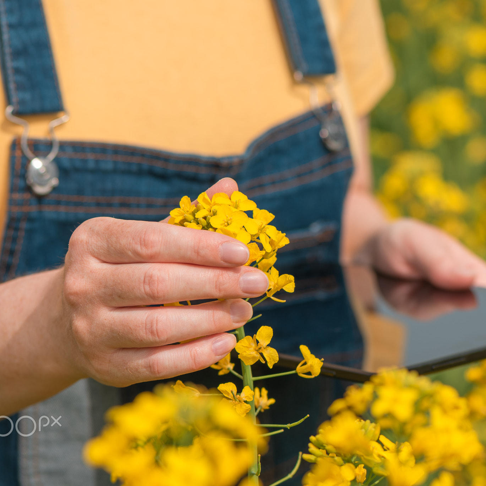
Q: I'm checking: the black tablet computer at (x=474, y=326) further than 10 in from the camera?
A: Yes.
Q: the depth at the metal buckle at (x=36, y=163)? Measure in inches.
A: 20.5 in.
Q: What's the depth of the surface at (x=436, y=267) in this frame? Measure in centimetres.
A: 63.6 cm.
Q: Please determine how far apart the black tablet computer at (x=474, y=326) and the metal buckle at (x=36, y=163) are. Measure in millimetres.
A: 289 mm.
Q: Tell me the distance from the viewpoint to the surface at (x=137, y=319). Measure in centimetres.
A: 36.0 cm.
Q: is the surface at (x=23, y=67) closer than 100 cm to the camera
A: Yes.
